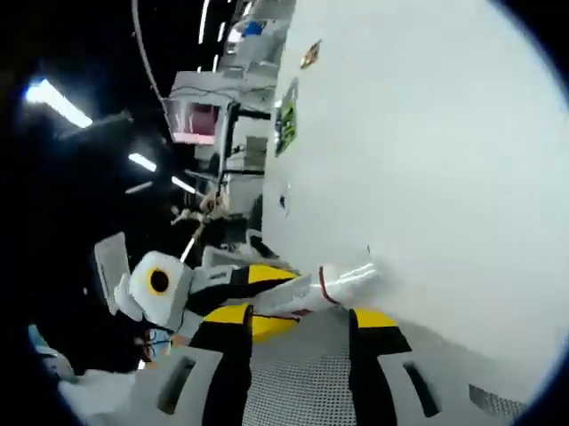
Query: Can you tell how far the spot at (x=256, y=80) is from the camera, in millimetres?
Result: 2536
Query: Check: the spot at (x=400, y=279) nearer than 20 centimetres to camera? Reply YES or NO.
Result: YES
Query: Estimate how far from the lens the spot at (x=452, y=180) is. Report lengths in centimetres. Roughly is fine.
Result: 8
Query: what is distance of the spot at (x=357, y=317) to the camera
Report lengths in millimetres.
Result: 97
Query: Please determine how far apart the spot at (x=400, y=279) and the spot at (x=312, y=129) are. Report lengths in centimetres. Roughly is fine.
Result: 23
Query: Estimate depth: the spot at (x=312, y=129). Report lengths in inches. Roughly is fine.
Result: 10
